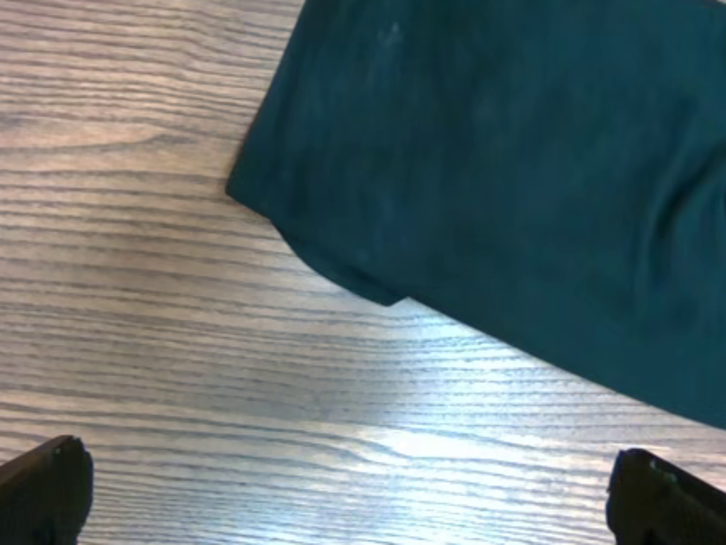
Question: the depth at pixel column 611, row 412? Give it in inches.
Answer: 10.2 in.

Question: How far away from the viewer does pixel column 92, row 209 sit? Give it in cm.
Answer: 24.1 cm.

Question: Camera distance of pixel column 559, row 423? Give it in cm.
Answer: 25.9 cm.

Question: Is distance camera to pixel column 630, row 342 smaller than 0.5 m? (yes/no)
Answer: Yes.

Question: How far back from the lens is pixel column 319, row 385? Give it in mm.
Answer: 252 mm.

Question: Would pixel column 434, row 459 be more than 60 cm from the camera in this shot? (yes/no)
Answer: No.

